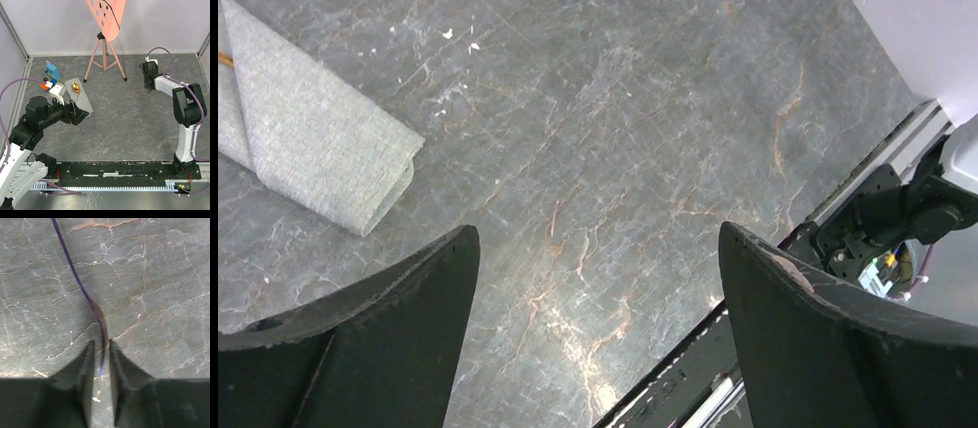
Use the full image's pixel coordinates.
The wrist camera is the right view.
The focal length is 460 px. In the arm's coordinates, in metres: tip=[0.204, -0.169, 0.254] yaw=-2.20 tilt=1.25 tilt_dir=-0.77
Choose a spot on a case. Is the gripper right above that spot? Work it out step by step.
Case: at (284, 120)
Going straight down, the gripper lands at: (479, 293)
Offset right in the image ≈ -0.147 m
Offset up in the image ≈ 0.110 m
Image right, in the arm's axes = (cos(yaw), sin(yaw)) = (cos(-2.20), sin(-2.20)) = (-0.589, -0.808)
Image up, in the arm's axes = (-sin(yaw), cos(yaw)) = (0.808, -0.589)
Move = offset right * image right + offset up * image up = -0.147 * (-0.589, -0.808) + 0.110 * (0.808, -0.589) = (0.175, 0.054) m
Target = tip + move = (0.204, -0.169) + (0.175, 0.054) = (0.379, -0.115) m
Distance to move = sqrt(0.175^2 + 0.054^2) = 0.183 m
Lined up (within 0.02 m)? 0.183 >= 0.02, so no
